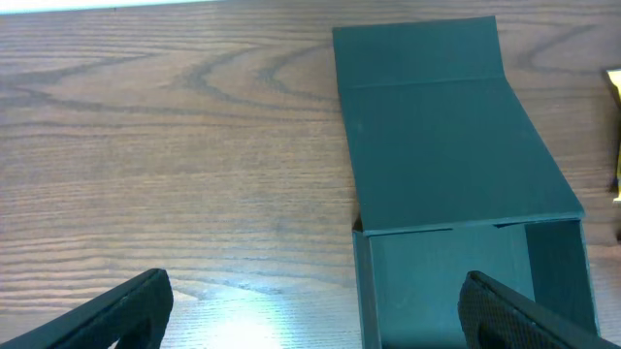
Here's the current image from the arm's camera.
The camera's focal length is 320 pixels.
From the end effector fingertips to the lid seen at (453, 164) it is 25.5 centimetres.
